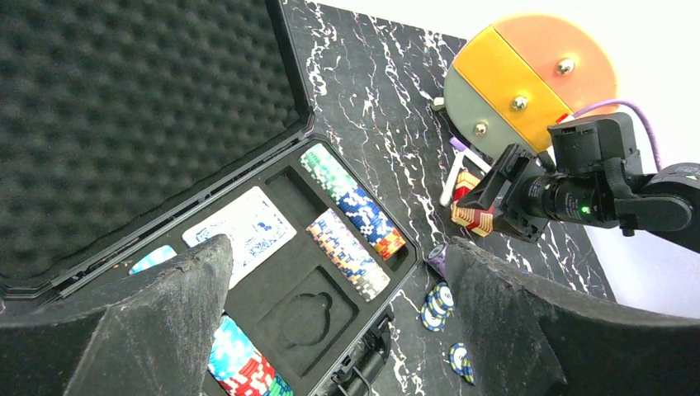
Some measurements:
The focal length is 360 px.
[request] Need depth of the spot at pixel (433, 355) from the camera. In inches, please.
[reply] ~18.0 inches
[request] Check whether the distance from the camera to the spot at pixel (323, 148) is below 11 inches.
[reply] no
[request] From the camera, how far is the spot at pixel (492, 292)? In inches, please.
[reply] ~4.0 inches
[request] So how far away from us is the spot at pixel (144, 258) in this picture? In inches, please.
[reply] ~11.9 inches
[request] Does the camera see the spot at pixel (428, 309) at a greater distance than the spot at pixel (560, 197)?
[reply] yes
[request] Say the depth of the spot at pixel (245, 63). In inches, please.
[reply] ~15.1 inches
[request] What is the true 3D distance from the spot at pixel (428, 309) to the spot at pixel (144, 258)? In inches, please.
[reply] ~13.6 inches
